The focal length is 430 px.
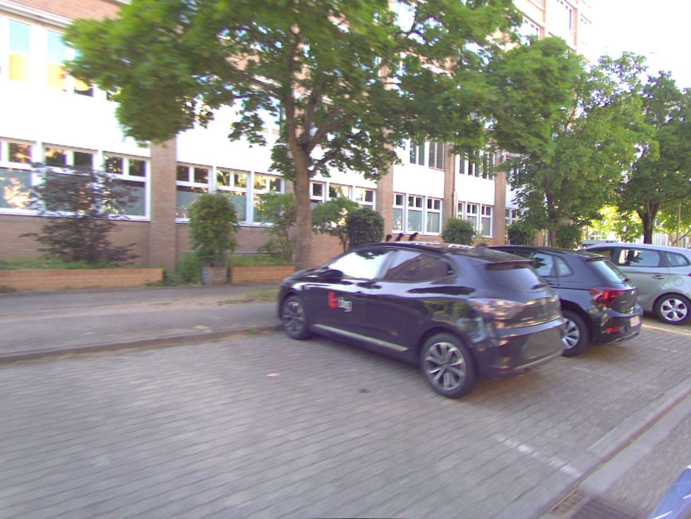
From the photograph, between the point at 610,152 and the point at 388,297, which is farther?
the point at 610,152

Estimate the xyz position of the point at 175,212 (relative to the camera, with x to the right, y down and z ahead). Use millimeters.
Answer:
(-6114, -1647, 15630)

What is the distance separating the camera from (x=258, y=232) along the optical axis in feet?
59.3

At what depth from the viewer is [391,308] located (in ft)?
15.5

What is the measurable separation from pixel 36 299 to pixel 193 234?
3.86m

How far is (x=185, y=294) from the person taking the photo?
31.5 feet

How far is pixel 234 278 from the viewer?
40.0 feet

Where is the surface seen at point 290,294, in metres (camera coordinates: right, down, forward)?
(-0.79, 0.49, 6.32)

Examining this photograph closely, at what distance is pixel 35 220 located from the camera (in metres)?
13.4

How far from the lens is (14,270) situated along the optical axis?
30.9 ft

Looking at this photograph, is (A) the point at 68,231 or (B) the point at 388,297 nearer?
(B) the point at 388,297

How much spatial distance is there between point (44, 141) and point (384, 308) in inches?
540

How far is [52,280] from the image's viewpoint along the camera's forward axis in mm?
9744

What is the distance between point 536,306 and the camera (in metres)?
4.01

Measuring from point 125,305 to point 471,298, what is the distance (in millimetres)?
6347

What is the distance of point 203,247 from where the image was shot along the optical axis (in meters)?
11.3

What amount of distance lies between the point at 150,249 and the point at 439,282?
13646 millimetres

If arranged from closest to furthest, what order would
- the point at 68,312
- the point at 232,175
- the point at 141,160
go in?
the point at 68,312
the point at 141,160
the point at 232,175

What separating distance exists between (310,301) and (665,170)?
27.4 metres

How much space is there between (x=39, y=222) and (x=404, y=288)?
44.1 ft

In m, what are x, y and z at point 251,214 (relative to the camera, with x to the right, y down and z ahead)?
(-3.89, -1.80, 17.92)

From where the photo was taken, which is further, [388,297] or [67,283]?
[67,283]

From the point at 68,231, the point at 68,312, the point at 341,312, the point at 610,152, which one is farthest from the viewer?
the point at 610,152
